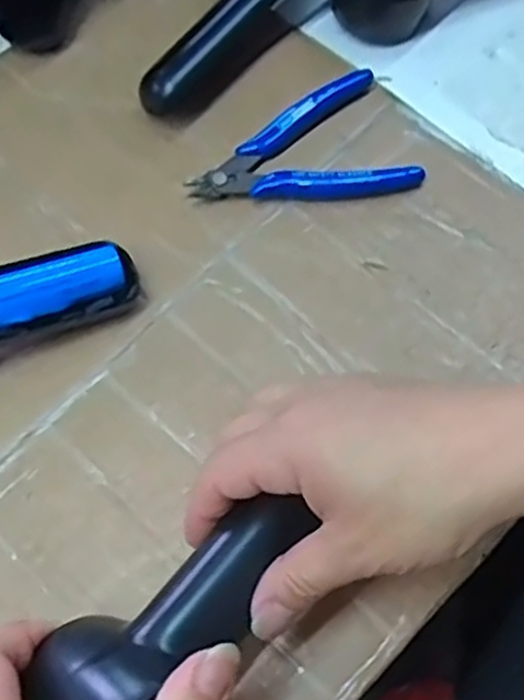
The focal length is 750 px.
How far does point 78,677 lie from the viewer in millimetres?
275

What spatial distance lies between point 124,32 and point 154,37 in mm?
19

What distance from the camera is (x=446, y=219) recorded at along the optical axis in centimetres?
41.1

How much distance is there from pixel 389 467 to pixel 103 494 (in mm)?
161

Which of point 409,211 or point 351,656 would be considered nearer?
point 351,656

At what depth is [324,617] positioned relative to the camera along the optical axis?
0.326 metres

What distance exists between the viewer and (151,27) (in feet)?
1.571

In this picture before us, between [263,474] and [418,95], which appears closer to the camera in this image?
[263,474]

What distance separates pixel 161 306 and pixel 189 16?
19.4 centimetres

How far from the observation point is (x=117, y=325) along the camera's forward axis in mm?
399

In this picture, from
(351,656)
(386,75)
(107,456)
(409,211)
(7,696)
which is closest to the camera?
(7,696)

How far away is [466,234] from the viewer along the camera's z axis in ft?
1.331

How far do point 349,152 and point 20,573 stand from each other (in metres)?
0.279

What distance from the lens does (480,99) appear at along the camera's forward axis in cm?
44.7

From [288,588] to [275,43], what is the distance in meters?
0.339

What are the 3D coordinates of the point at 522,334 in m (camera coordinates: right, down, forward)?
(0.132, -0.008, 0.376)

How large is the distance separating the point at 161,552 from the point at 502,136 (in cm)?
29.5

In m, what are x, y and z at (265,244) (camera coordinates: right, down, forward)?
(0.002, -0.055, 0.413)

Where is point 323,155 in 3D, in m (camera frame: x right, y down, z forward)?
(0.035, -0.108, 0.436)

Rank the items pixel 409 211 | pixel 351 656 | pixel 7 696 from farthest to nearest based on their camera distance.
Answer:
pixel 409 211, pixel 351 656, pixel 7 696

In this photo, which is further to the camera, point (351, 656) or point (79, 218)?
point (79, 218)

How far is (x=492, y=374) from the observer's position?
1.211 ft

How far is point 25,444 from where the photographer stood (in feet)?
1.229
